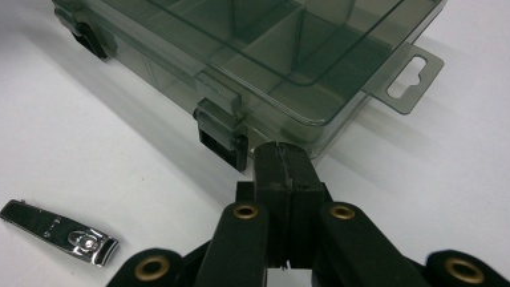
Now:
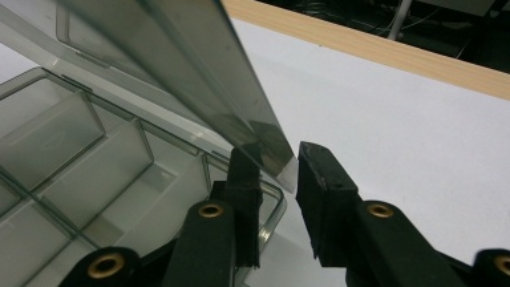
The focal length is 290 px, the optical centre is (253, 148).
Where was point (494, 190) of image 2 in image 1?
out of view
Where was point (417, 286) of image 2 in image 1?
on the gripper
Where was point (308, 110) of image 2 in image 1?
out of view
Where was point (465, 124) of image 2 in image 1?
out of view
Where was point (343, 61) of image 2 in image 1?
out of view
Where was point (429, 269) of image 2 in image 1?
on the gripper
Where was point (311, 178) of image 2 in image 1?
on the gripper
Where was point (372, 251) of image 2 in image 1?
on the gripper
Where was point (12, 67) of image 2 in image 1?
out of view
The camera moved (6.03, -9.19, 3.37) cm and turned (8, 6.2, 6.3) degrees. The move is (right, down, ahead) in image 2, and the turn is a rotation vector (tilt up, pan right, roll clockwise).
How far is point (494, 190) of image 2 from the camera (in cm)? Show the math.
Match in image 1: out of view, so can't triangulate
Depth by eye ≈ 18.8 cm
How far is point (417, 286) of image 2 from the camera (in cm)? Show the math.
Match in image 1: it moves with the camera, so can't triangulate
Depth by eye ≈ 4.9 cm
